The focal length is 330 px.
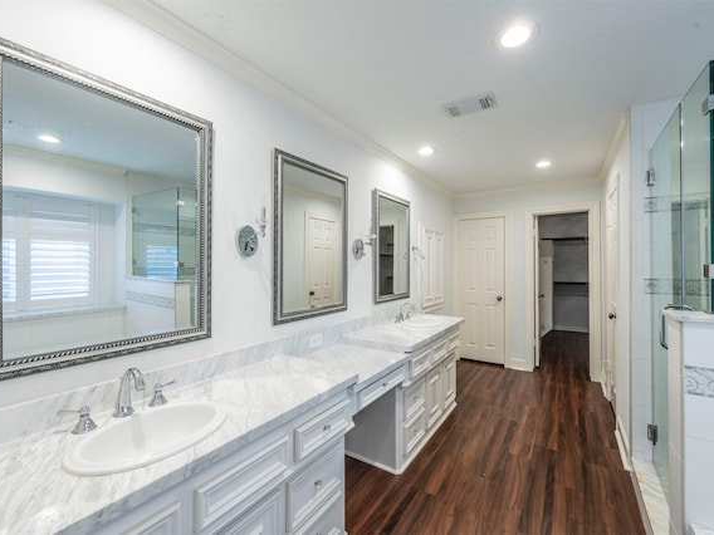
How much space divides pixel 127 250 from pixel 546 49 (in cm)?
216

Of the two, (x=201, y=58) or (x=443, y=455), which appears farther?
(x=443, y=455)

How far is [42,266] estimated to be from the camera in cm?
119

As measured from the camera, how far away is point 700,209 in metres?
1.57

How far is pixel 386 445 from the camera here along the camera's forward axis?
2275 mm

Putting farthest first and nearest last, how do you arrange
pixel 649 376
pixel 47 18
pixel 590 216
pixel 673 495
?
pixel 590 216, pixel 649 376, pixel 673 495, pixel 47 18

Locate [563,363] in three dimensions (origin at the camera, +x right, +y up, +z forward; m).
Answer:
(2.92, -1.35, 4.61)

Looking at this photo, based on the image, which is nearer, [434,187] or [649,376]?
[649,376]

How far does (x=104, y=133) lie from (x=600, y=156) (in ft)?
12.6

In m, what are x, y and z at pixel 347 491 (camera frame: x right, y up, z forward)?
(-0.06, -1.40, 2.08)

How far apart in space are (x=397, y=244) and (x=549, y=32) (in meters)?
2.10

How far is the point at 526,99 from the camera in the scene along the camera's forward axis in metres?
2.11

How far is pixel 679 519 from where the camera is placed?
130 centimetres

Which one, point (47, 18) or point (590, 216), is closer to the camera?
point (47, 18)

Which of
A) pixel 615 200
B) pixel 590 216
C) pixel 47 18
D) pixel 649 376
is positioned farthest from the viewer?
pixel 590 216

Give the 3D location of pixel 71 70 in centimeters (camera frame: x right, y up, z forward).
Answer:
(-104, 72, 124)

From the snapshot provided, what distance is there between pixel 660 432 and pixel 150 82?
11.0ft

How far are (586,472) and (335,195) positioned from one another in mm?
2600

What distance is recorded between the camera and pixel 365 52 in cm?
169

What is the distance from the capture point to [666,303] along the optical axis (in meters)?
1.98

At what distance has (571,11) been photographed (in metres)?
1.38

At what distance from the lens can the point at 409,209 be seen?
3.61m

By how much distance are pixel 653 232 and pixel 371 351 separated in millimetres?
2021
